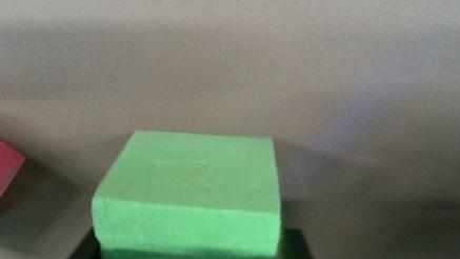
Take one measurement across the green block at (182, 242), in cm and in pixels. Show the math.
True size ≈ 5.9 cm
Edge pixels: (98, 242), (279, 242)
Apparent size = 279 - 98 = 181 px
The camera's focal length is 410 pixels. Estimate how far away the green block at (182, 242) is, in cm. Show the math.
Depth = focal length × true size / apparent size = 410 × 5.9 / 181 = 13.4 cm
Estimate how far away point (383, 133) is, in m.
0.171
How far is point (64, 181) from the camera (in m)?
0.189
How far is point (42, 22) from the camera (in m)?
0.166
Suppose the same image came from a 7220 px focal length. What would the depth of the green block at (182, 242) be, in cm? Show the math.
Depth = focal length × true size / apparent size = 7220 × 5.9 / 181 = 235.3 cm
